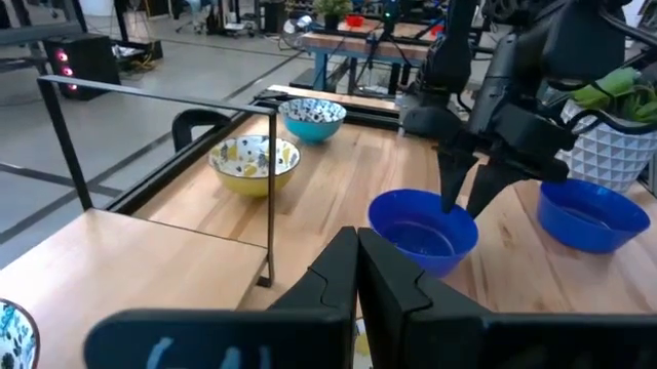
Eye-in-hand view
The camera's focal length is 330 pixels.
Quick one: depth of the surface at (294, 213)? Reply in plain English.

From where the picture was taken, the surface at (294, 213) is about 433 mm away.

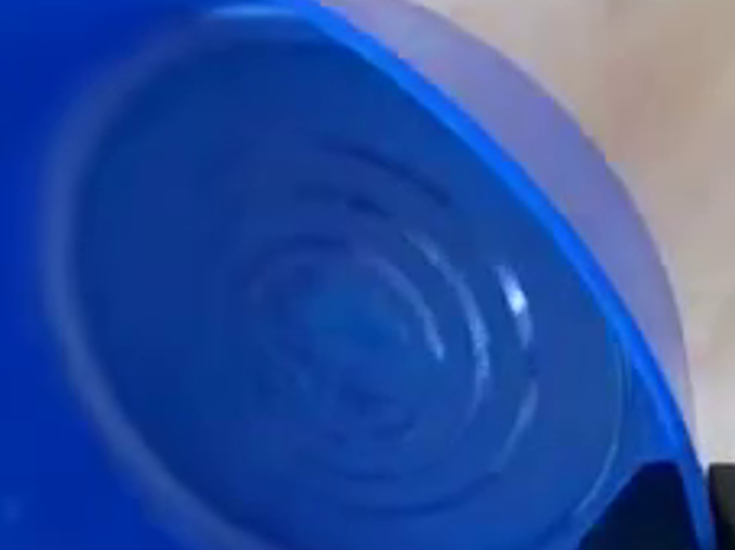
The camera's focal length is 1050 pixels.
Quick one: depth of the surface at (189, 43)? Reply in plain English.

From where the picture was taken, the surface at (189, 43) is about 136 mm away.

